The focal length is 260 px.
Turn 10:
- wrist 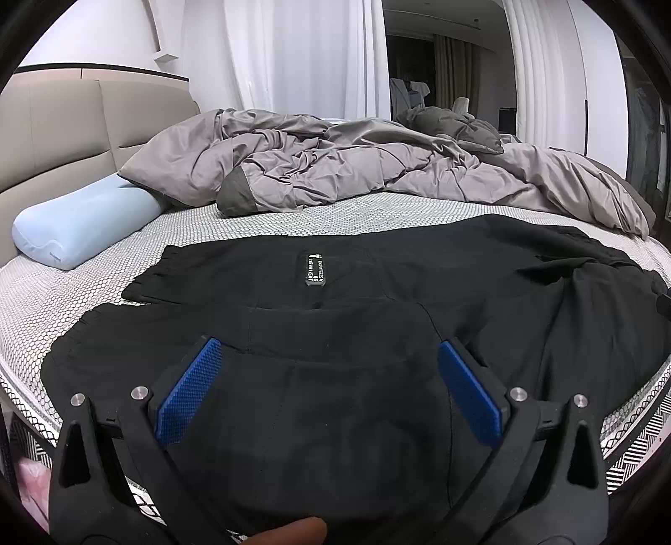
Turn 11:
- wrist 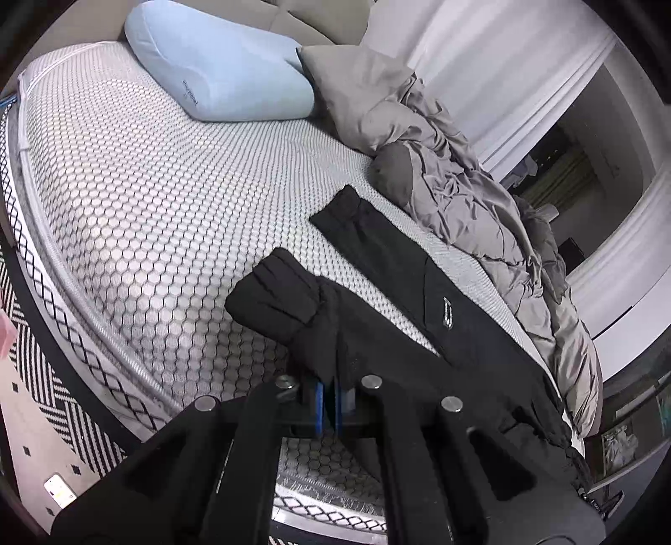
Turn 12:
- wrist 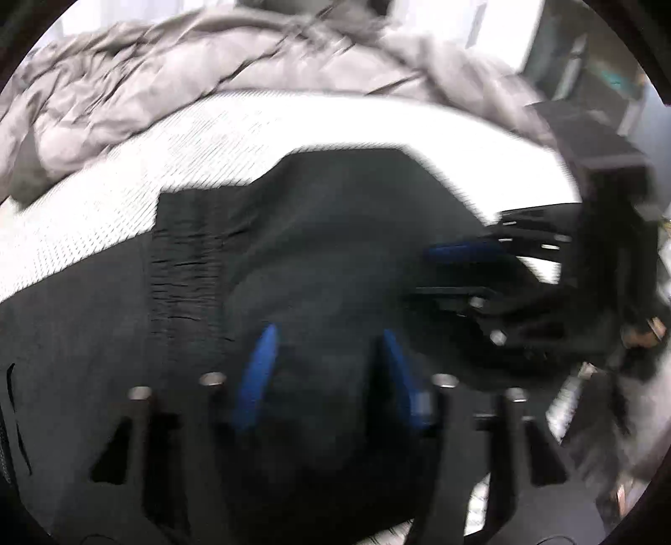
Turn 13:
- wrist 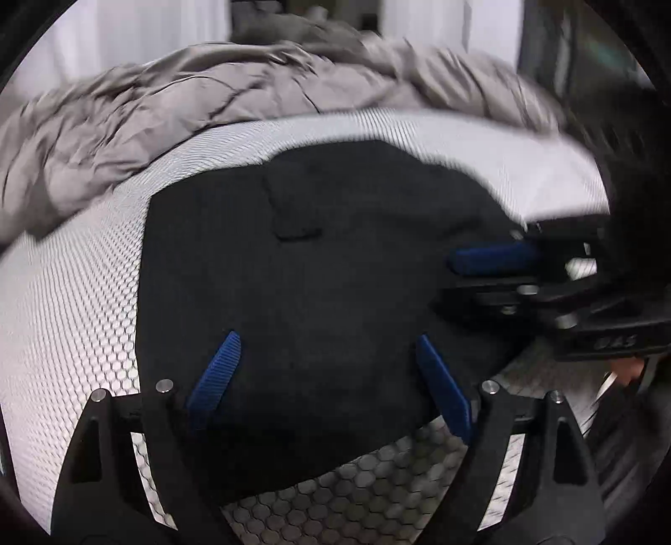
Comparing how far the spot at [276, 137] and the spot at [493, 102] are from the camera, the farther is the spot at [493, 102].
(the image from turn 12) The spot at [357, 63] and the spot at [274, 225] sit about 56.3 centimeters from each other.
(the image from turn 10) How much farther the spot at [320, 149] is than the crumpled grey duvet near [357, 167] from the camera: 17.6 centimeters.
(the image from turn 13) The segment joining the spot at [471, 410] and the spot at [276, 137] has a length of 49.0 centimeters.
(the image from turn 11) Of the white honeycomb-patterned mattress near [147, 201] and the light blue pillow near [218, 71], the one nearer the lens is the white honeycomb-patterned mattress.
